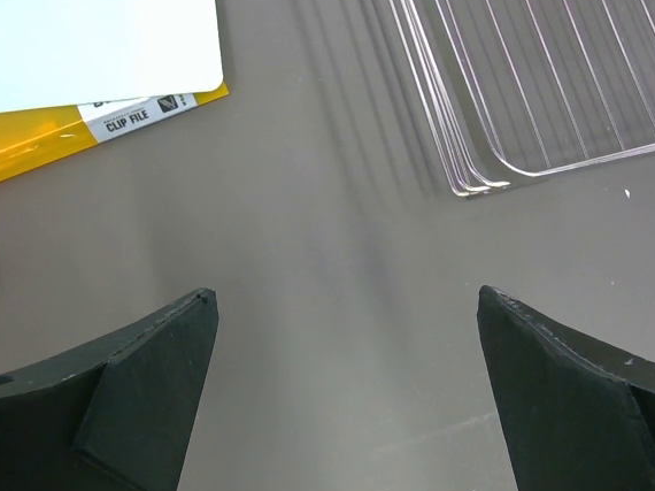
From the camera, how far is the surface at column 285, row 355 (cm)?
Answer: Close to 29.1 cm.
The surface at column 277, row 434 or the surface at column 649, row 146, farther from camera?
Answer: That's the surface at column 649, row 146.
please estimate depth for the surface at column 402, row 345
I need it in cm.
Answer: 29.6 cm, roughly.
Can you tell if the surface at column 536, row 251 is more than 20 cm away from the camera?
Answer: Yes.
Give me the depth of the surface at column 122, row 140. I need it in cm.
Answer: 31.1 cm from the camera.
